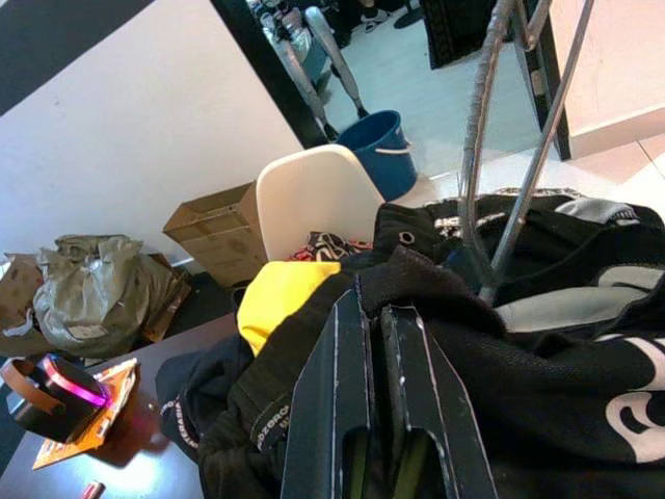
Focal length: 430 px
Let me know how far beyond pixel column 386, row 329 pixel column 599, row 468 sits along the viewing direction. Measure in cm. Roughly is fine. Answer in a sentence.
Depth-wise, pixel column 599, row 468 exceeds pixel column 386, row 329 by 3 cm.
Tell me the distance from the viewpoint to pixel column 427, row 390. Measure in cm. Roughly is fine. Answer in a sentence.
The camera sees pixel column 427, row 390 at a depth of 7 cm.
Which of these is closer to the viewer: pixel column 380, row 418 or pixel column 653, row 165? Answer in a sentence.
Between pixel column 380, row 418 and pixel column 653, row 165, the lens is nearest to pixel column 380, row 418.
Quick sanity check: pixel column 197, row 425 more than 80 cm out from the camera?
No
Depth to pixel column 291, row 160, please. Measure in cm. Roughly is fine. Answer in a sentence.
The camera sees pixel column 291, row 160 at a depth of 79 cm.
